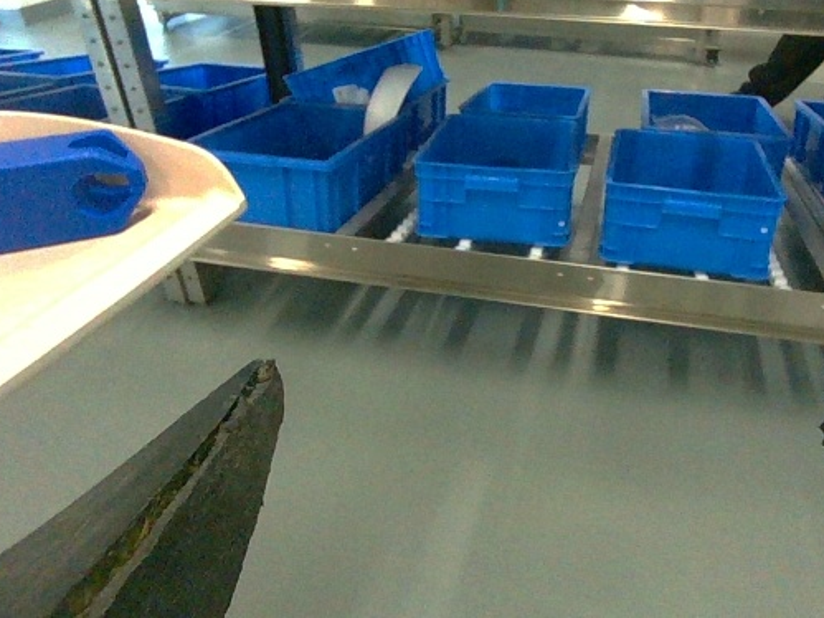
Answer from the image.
> Say whether the beige tray is less than 360 millimetres from the pincer tips. True or false?
true
